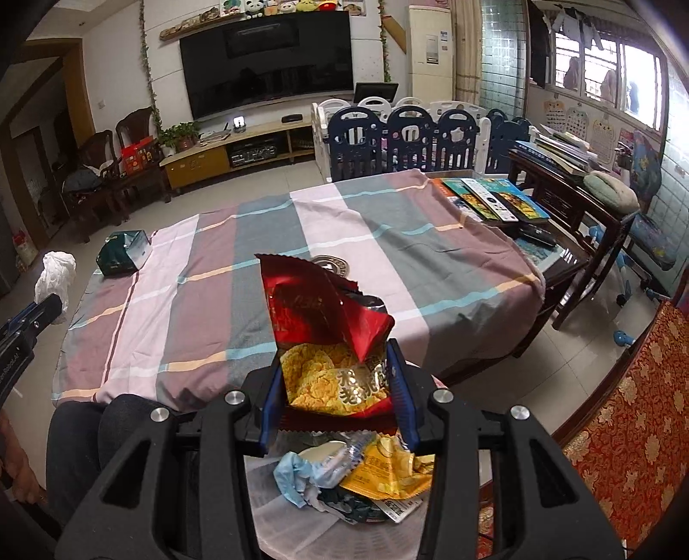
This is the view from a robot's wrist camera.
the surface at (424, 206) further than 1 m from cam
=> no
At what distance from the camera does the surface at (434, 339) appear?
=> 36.7 cm
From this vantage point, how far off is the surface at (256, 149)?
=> 212.7 cm
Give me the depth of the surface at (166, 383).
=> 29.9 cm
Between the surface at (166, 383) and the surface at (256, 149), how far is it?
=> 233.5 cm
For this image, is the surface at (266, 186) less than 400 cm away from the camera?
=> yes
